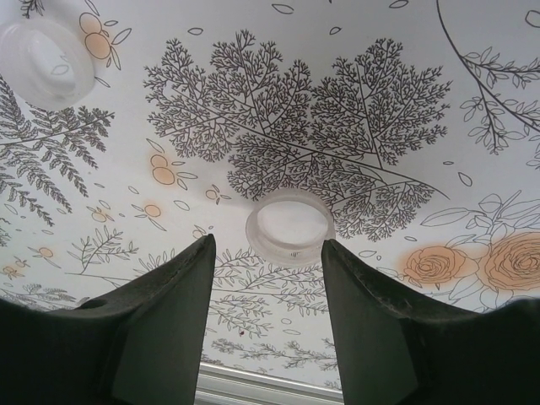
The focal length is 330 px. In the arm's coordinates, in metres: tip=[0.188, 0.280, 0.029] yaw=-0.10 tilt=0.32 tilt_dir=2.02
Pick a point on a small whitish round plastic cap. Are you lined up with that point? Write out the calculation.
Small whitish round plastic cap: pixel (289, 224)
Where the gripper would land: (274, 218)
Error right in the image ~ 0.007 m
Error up in the image ~ -0.002 m
Image right, in the arm's axes = (cos(yaw), sin(yaw)) = (cos(-0.10), sin(-0.10)) = (0.995, -0.100)
Image up, in the arm's axes = (-sin(yaw), cos(yaw)) = (0.100, 0.995)
Move = error right * image right + error up * image up = 0.007 * (0.995, -0.100) + (-0.002) * (0.100, 0.995) = (0.007, -0.003) m
Goal = tip + move = (0.188, 0.280) + (0.007, -0.003) = (0.195, 0.277) m
Distance to move = sqrt(0.007**2 + (-0.003)**2) = 0.008 m
Lined up (within 0.02 m)? 0.008 < 0.02, so yes
